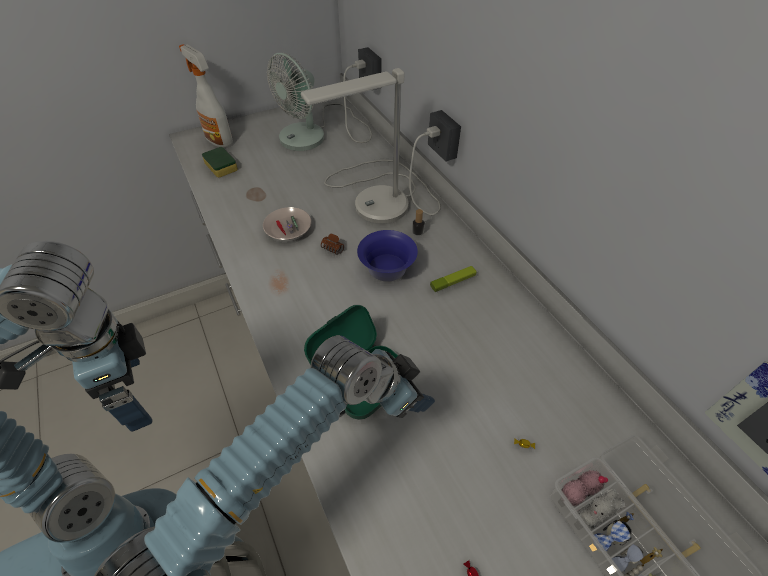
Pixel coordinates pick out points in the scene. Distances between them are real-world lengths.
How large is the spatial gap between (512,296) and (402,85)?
2.130 ft

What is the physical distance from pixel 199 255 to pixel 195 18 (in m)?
0.85

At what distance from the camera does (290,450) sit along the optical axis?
54.7cm

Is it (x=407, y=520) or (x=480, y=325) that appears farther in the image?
(x=480, y=325)

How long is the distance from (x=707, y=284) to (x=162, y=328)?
1.84 meters

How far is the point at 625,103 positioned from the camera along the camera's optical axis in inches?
27.25

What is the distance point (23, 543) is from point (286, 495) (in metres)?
0.70

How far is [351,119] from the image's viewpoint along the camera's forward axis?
153.2 cm

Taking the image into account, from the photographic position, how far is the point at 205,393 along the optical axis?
5.638ft

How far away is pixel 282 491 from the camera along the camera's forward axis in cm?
149.5

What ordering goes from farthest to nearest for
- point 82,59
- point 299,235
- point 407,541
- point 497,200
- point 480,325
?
1. point 82,59
2. point 299,235
3. point 497,200
4. point 480,325
5. point 407,541

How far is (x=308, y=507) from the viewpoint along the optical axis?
1.46 m

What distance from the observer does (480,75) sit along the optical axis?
96.3 cm

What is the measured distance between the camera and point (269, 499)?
4.852ft

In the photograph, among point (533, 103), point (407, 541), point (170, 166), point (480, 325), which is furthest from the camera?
point (170, 166)

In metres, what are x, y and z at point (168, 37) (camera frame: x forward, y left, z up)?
(1.298, 0.594, 0.690)

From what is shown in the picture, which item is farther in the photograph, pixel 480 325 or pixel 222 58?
pixel 222 58

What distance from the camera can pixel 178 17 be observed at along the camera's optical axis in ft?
4.19

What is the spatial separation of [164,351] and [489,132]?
1.48 metres

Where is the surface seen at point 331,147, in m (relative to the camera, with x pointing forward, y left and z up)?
(1.427, 0.159, 0.425)

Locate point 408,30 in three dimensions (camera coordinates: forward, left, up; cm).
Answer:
(114.5, -6.0, 62.6)

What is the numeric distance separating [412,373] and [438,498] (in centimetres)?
22.4

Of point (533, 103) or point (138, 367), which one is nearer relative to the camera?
point (533, 103)
